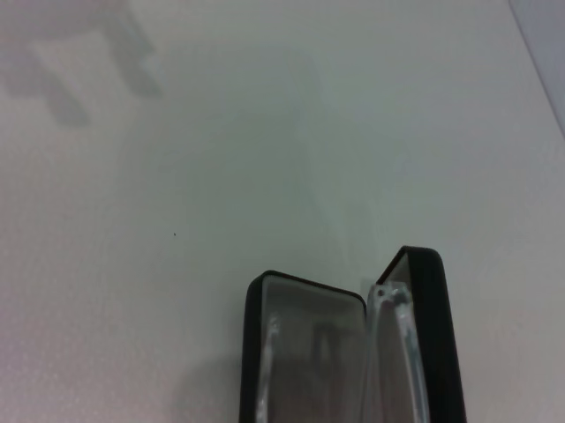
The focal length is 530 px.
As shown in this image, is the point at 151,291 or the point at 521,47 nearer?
the point at 151,291

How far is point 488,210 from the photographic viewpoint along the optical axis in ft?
1.237

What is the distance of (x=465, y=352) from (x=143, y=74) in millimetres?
243

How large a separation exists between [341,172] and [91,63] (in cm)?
15.6

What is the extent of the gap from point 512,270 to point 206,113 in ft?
0.739

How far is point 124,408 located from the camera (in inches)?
8.91

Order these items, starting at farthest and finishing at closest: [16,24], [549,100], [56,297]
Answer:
[549,100] > [16,24] > [56,297]

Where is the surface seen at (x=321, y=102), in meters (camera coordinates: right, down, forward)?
(0.022, -0.073, 0.354)

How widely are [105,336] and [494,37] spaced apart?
1.380ft

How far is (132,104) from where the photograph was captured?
29.2cm

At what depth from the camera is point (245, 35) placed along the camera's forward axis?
0.352 meters

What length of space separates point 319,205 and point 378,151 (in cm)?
7.0

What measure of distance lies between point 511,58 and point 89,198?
391 mm

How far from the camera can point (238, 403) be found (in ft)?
0.802

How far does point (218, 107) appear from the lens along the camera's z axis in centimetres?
31.5

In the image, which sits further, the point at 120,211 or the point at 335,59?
the point at 335,59

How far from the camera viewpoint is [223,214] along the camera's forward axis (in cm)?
28.5

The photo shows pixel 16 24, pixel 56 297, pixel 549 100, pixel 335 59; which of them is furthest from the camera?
pixel 549 100

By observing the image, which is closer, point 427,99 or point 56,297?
point 56,297

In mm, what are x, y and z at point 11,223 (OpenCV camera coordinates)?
(-123, 5, 239)

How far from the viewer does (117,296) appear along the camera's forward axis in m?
0.245

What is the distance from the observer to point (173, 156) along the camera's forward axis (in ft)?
0.944

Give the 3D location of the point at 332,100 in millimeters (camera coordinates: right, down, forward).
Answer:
(30, -76, 360)
